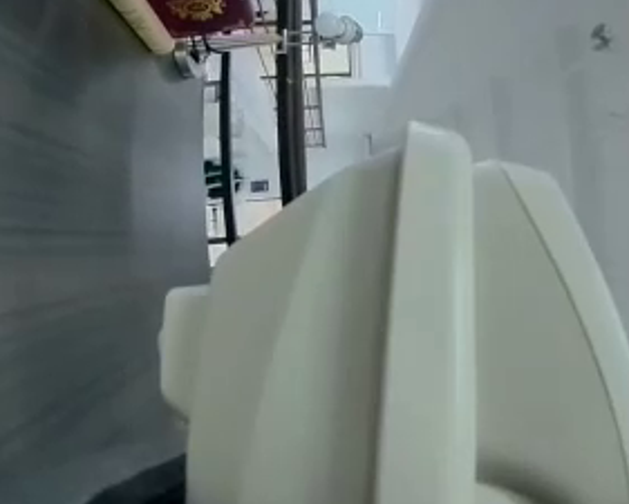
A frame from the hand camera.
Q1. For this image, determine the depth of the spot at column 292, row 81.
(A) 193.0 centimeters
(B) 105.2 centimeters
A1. (B)

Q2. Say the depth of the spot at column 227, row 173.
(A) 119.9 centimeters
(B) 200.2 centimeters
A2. (A)

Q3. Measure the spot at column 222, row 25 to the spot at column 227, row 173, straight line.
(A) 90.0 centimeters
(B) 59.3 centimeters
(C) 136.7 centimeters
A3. (B)

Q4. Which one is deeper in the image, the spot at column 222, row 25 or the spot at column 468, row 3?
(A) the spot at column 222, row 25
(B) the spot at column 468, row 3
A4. (B)

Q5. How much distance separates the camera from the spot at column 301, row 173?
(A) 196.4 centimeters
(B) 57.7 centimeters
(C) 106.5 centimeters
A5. (C)

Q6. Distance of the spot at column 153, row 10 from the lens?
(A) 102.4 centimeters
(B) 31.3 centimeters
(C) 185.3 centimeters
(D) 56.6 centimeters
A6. (D)

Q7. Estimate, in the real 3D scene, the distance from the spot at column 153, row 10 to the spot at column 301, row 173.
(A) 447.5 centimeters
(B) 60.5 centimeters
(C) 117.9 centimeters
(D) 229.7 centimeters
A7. (B)

